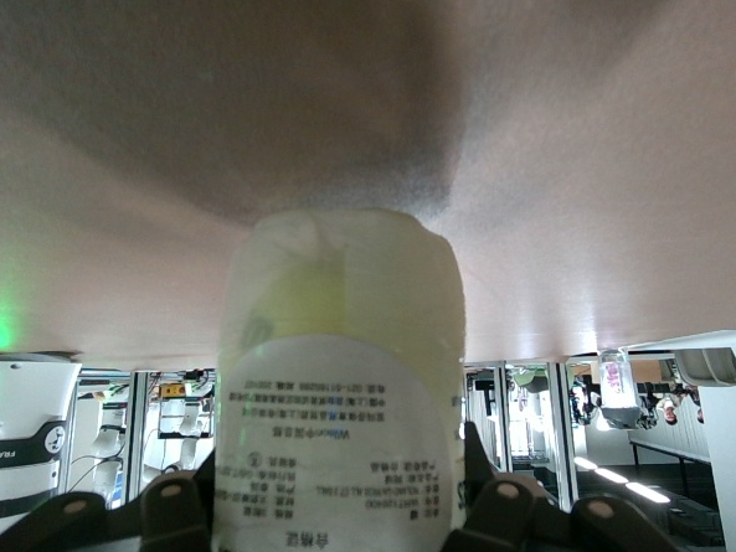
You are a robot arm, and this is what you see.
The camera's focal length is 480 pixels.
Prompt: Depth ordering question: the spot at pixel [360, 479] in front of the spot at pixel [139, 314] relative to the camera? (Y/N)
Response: Y

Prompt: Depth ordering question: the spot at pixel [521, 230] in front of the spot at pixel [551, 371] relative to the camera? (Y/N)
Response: Y

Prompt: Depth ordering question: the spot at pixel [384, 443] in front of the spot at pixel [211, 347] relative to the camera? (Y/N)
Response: Y

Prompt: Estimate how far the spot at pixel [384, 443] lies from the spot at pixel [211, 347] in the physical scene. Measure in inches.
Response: 23.8in

